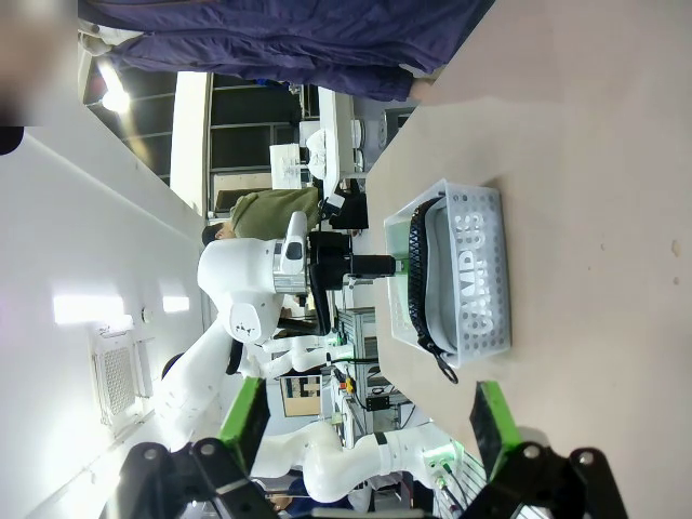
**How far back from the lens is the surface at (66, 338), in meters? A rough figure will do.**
Roughly 2.07 meters.

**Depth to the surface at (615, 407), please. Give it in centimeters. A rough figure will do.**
About 25 centimeters.

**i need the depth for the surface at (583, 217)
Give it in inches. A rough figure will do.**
Its depth is about 12 inches.

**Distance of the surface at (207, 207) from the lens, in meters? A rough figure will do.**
Its depth is about 5.45 meters.

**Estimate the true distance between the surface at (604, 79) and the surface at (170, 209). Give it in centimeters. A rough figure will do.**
Looks like 474 centimeters.

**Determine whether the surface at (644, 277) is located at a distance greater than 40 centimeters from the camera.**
No.

